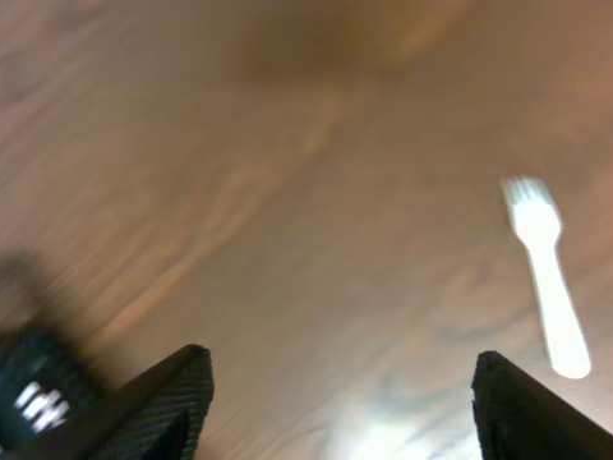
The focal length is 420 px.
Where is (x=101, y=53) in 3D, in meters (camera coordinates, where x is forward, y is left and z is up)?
(0.406, 0.193, 0.168)

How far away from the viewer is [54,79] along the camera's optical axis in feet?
1.365

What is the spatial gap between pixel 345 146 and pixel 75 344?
1.017 ft

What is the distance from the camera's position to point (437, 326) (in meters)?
0.332

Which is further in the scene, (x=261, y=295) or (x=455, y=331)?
(x=261, y=295)

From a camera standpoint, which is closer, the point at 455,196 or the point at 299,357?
the point at 455,196

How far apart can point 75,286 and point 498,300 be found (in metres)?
0.380

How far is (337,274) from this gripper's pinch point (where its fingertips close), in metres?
0.258

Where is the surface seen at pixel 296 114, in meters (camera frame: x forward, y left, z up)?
(0.362, 0.007, 0.101)

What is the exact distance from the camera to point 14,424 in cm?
40.3

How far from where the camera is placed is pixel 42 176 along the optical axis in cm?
41.6

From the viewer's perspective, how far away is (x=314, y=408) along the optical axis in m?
0.353

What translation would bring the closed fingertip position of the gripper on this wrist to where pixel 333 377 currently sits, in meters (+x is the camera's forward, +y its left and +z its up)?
(0.256, -0.016, -0.090)

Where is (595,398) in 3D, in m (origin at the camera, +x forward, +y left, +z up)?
(0.304, -0.226, -0.132)

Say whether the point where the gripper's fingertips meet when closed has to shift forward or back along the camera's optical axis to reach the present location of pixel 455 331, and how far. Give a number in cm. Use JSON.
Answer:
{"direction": "forward", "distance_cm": 23.4}

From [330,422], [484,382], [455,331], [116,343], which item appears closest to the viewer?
[484,382]

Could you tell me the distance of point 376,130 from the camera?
0.347 metres

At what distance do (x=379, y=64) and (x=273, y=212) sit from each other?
6.13 inches

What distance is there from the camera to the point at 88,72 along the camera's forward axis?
0.408m

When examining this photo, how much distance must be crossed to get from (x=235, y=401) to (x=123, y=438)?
328 millimetres

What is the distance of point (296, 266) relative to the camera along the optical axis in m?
0.359

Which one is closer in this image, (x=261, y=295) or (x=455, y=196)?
(x=455, y=196)

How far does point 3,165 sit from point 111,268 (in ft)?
0.508

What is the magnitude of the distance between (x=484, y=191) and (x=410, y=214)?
6.2cm

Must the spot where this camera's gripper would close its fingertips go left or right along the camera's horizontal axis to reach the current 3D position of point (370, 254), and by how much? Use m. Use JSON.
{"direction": "right", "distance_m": 0.047}

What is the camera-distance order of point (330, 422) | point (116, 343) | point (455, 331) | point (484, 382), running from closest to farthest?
point (484, 382), point (455, 331), point (330, 422), point (116, 343)

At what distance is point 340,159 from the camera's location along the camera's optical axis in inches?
13.89
